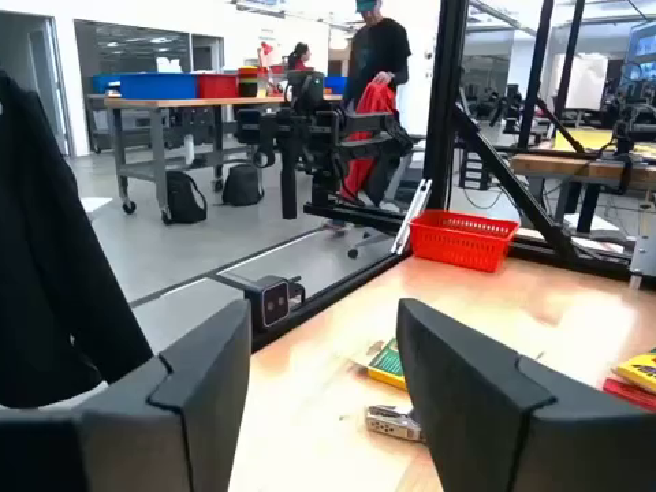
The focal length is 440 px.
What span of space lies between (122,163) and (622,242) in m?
3.839

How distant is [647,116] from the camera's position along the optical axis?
164.4cm

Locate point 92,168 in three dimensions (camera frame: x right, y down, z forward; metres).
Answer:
(-2.597, -0.850, 4.647)

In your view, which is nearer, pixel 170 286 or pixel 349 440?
pixel 349 440

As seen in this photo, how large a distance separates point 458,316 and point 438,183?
31.4cm

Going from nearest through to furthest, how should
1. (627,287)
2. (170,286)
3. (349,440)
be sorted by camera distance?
(349,440)
(627,287)
(170,286)

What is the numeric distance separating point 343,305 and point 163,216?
3374mm

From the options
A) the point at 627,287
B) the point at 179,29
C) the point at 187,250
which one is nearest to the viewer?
the point at 627,287

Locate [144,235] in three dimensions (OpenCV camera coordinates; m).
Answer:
(-1.425, -0.079, 3.314)

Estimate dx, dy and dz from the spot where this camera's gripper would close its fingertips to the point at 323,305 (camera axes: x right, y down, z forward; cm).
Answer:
(-0.8, 5.6, 44.8)

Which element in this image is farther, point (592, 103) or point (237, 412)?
point (592, 103)

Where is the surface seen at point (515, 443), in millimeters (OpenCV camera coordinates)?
(26, 27, 64)

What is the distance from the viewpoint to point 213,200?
4351 millimetres

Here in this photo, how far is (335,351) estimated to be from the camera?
0.461 m

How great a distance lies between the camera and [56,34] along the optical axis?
429.9cm

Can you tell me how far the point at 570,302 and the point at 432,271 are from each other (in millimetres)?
180

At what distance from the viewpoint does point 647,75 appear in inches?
110.01

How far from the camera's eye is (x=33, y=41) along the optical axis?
13.970ft

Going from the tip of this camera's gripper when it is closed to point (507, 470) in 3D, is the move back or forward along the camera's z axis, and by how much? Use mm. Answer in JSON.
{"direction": "back", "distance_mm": 44}

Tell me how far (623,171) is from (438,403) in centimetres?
194.9

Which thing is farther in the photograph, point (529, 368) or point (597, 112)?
point (597, 112)

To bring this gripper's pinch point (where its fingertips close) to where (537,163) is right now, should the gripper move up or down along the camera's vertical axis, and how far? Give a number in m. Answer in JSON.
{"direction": "up", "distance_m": 0.349}

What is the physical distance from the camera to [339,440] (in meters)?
0.343

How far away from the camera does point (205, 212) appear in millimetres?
3717

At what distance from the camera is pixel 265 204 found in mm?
4324

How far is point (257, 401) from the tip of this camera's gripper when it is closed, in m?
0.302

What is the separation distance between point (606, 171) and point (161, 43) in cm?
461.8
